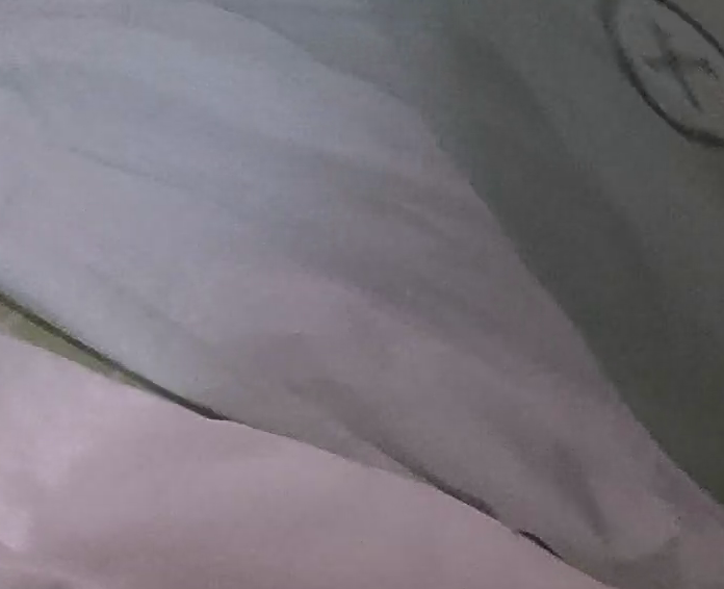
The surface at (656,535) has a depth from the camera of 15.3 centimeters.
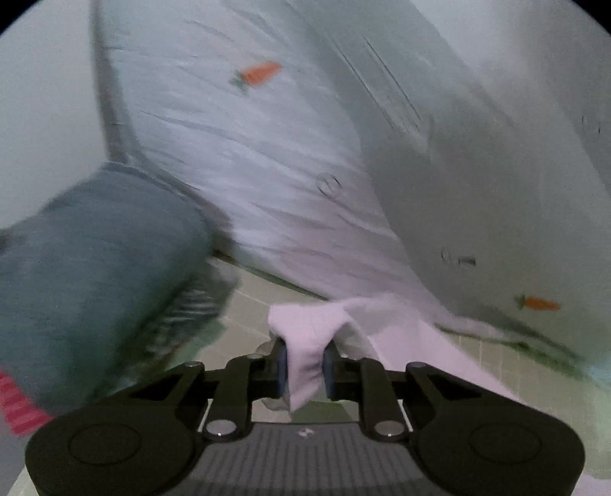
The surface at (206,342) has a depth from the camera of 32.4 centimeters.
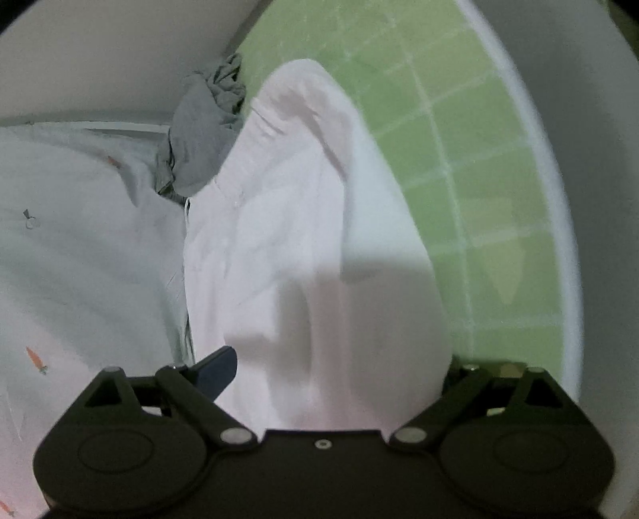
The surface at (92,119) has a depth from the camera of 47.6 centimeters.
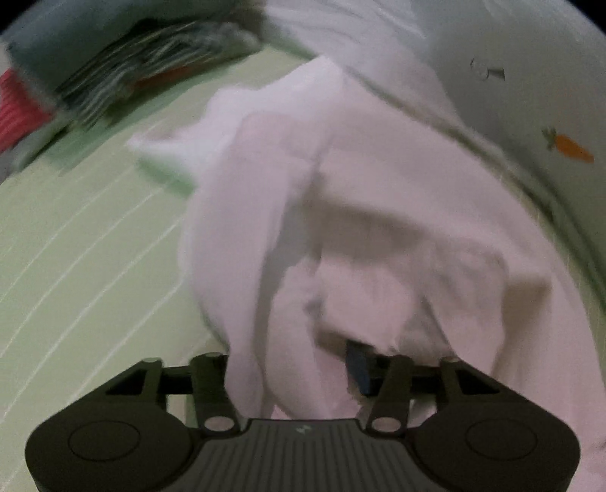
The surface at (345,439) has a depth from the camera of 5.6 centimeters.
